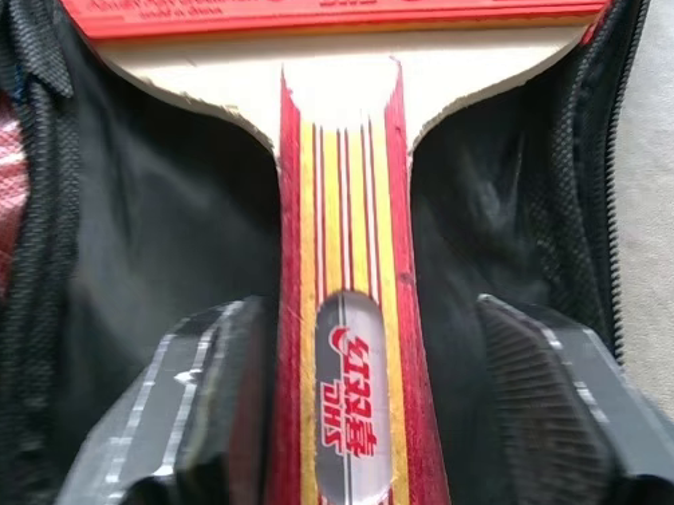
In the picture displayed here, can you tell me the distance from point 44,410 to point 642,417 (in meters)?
0.101

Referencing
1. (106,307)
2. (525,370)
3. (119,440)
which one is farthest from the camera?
(106,307)

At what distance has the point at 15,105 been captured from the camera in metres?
0.117

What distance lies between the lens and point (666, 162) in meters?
0.130

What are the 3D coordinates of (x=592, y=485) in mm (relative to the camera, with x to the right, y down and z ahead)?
(30, 28, 64)

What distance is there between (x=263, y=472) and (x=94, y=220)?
6.5cm

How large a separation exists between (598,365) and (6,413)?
103mm

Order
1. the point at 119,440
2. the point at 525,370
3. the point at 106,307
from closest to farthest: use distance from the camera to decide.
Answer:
the point at 119,440 → the point at 525,370 → the point at 106,307

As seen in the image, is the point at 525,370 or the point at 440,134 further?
the point at 440,134

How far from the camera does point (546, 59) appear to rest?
0.126 m

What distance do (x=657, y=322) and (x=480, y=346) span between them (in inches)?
1.64

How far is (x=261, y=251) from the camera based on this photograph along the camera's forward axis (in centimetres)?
11.5

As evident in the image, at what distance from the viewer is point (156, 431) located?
0.201 feet

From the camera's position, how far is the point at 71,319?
0.343 ft

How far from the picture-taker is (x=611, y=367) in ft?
0.236

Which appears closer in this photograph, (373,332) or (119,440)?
(119,440)

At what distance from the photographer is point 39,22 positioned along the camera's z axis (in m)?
0.123

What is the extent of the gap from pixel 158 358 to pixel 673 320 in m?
0.109

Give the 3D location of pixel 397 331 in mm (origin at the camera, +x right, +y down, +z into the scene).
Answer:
(11, 14, 94)

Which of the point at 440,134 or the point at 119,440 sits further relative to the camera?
the point at 440,134

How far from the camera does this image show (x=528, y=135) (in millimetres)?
127

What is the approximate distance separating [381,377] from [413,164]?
2.09 inches

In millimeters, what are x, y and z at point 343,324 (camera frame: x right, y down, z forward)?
(1, 13, 94)
